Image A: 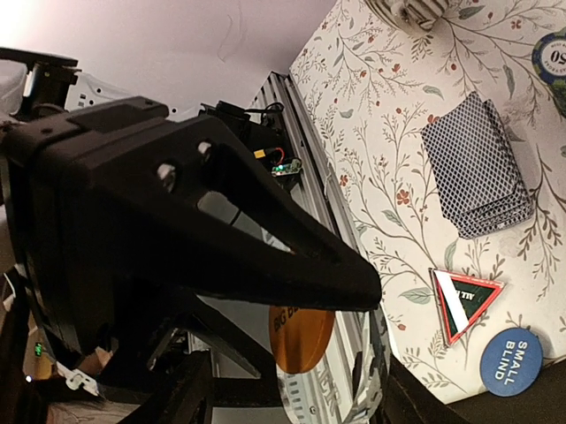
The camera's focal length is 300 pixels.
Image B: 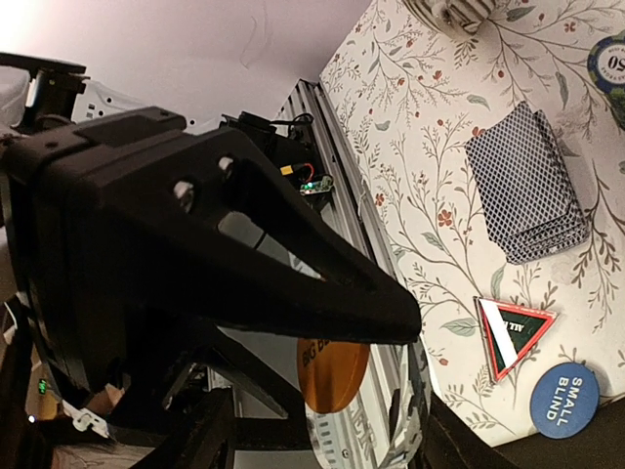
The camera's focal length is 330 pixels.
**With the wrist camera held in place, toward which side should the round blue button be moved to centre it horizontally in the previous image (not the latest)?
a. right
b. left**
b

